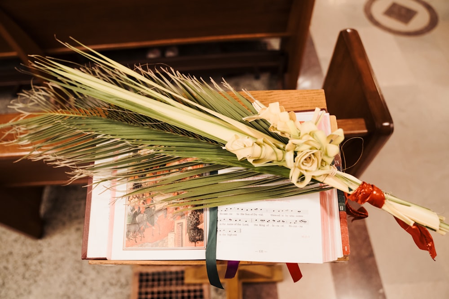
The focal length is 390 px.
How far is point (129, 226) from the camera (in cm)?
69.6
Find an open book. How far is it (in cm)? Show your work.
Location: (234, 227)
Endpoints: (85, 229), (345, 227)
Size in the image = √((345 - 85)² + (229 - 227)²) = 260 px
Actual size ≈ 46.0 cm
Distance = focal length × actual size / size in the image = 390 × 46.0 / 260 = 69.0 cm
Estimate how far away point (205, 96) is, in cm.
71.0
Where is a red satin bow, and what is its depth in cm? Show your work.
Location: (379, 202)
Endpoints: (345, 193), (435, 250)
Size in the image = √((435 - 345)² + (250 - 193)²) = 107 px
Actual size ≈ 16.9 cm
Distance = focal length × actual size / size in the image = 390 × 16.9 / 107 = 61.6 cm
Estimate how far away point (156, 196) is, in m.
0.711
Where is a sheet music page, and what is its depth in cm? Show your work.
Location: (271, 230)
Endpoints: (217, 236), (321, 227)
Size in the image = √((321 - 217)² + (236 - 227)²) = 104 px
Actual size ≈ 18.2 cm
Distance = focal length × actual size / size in the image = 390 × 18.2 / 104 = 68.2 cm
